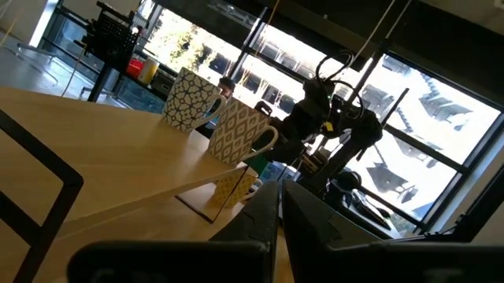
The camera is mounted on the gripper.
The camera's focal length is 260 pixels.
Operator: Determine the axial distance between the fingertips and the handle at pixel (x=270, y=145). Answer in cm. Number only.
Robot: 33.9
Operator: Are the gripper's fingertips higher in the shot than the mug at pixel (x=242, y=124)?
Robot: no
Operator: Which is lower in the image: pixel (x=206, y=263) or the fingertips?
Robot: pixel (x=206, y=263)
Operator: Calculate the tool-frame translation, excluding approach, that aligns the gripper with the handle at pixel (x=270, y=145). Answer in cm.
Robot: 1.8 to the right, 10.4 down
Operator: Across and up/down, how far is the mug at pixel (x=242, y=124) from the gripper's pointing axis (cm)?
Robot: 3.3 to the left, 6.5 down
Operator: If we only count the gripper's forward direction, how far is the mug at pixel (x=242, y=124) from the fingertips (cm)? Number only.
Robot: 33.4
